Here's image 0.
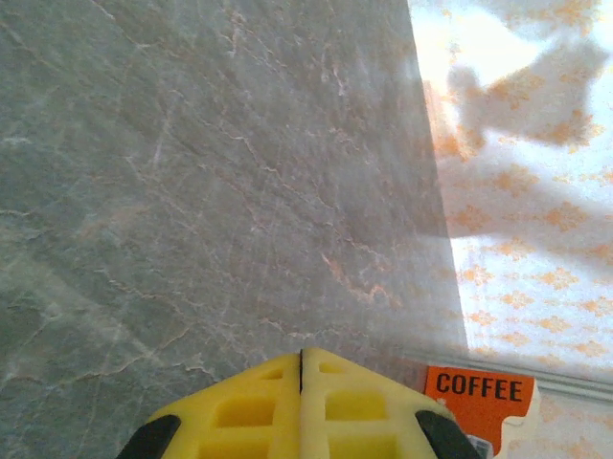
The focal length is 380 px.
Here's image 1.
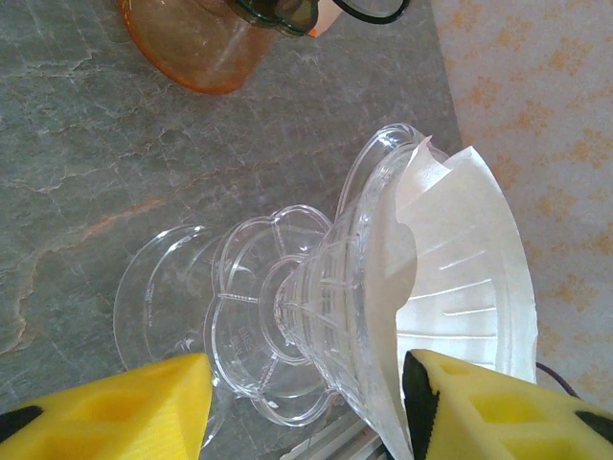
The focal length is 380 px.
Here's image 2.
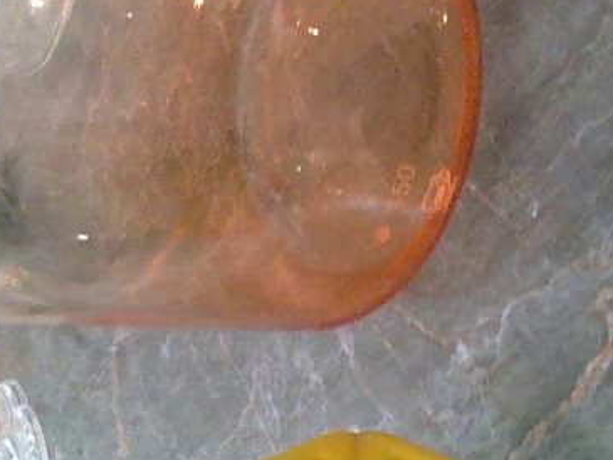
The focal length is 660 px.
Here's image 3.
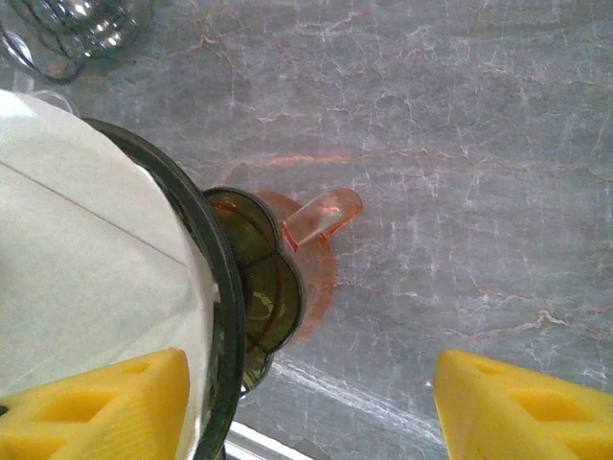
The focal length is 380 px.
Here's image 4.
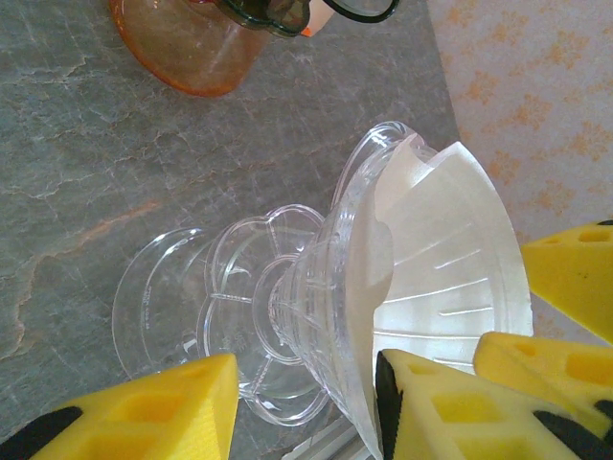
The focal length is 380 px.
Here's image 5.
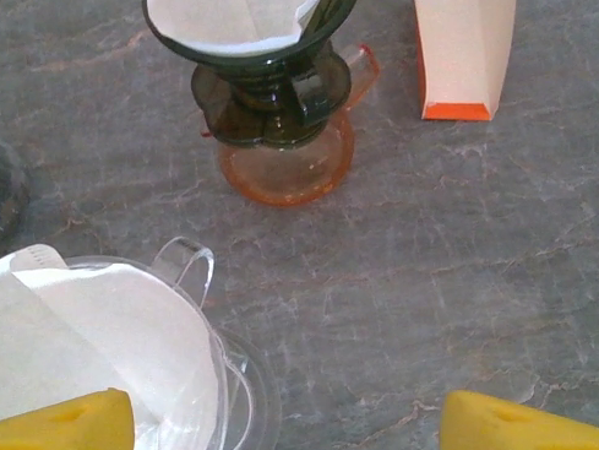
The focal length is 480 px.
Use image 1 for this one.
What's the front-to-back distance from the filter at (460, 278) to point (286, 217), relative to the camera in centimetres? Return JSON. {"value_cm": 15.4}
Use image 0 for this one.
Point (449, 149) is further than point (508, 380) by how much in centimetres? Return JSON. {"value_cm": 7.1}
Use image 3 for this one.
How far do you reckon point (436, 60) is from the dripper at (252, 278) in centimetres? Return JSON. {"value_cm": 18.4}
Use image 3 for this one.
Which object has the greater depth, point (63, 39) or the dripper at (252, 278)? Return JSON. {"value": "point (63, 39)"}
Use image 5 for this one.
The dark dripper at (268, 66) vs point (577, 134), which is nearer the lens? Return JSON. {"value": "dark dripper at (268, 66)"}
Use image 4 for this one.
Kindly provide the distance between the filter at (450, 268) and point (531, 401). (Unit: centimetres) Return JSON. {"value_cm": 9.8}
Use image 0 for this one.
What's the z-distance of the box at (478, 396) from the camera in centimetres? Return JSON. {"value_cm": 45.1}
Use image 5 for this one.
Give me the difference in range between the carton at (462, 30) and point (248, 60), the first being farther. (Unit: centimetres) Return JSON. {"value_cm": 19.9}
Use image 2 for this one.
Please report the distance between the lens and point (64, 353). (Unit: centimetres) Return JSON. {"value_cm": 32.9}
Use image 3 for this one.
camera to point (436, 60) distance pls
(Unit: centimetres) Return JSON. {"value_cm": 23.8}
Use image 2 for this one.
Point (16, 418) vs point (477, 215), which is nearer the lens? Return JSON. {"value": "point (477, 215)"}
